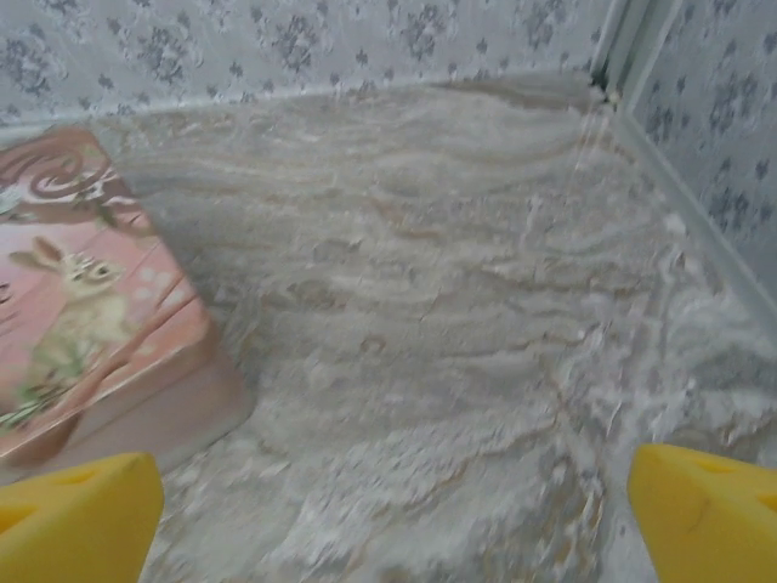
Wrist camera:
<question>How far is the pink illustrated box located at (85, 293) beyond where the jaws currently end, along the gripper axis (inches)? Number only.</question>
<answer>4.3</answer>
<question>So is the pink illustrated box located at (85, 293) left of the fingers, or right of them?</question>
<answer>left</answer>
